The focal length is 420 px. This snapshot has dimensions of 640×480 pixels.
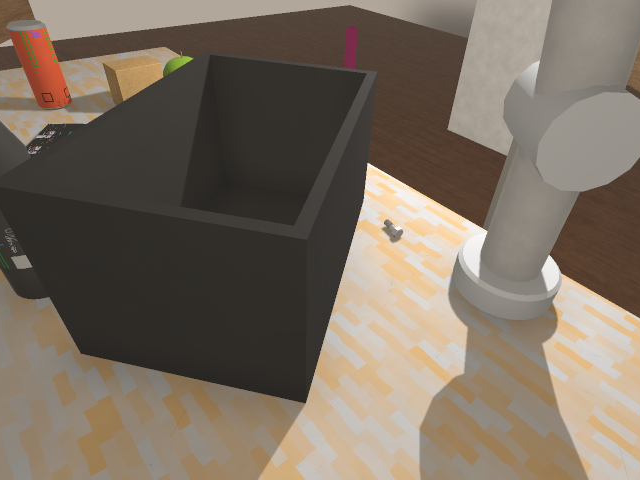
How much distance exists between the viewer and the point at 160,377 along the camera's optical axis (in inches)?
13.93

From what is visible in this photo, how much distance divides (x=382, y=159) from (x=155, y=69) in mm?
1881

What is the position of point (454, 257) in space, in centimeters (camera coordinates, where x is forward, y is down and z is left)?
(47.9, 2.0, -15.6)

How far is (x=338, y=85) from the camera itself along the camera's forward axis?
466mm

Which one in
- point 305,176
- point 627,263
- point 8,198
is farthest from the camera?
point 627,263

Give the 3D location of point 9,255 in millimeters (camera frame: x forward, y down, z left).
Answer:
(382, 14, 273)

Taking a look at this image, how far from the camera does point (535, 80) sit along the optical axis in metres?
0.326

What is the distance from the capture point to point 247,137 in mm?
535

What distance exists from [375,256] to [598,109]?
25.9cm

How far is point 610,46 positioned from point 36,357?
495 mm

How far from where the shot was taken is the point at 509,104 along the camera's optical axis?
13.78 inches

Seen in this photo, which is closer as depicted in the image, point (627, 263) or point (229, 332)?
point (229, 332)

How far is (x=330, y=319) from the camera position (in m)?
0.405

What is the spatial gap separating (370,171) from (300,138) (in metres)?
0.149

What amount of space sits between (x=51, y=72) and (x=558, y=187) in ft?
2.593

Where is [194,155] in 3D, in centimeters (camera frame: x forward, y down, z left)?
(48.4, -9.6, 14.2)

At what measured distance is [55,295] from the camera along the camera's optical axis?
0.322 meters

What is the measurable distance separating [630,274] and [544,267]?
5.778 ft

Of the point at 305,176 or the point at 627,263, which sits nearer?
the point at 305,176

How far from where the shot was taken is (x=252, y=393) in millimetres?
344

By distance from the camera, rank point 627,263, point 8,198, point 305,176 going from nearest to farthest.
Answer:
point 8,198, point 305,176, point 627,263

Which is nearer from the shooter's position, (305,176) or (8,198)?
(8,198)

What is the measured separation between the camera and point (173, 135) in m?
0.435
